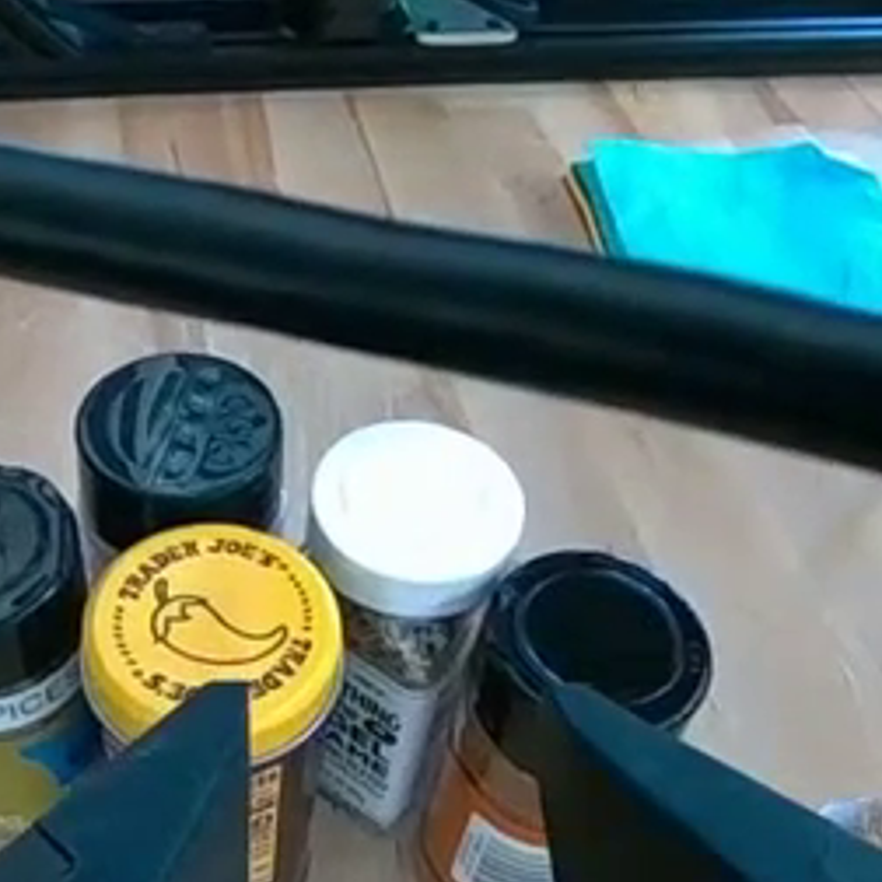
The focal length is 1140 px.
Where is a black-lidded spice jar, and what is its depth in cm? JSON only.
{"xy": [176, 428], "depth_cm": 23.8}
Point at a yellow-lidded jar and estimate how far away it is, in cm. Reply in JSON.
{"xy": [215, 600], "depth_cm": 21.3}
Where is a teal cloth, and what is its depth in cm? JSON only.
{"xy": [775, 215], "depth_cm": 47.1}
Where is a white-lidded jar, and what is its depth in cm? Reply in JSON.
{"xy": [418, 491], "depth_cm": 23.5}
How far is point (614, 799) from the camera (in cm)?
8.5
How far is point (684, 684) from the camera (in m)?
0.21
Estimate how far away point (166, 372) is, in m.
0.25
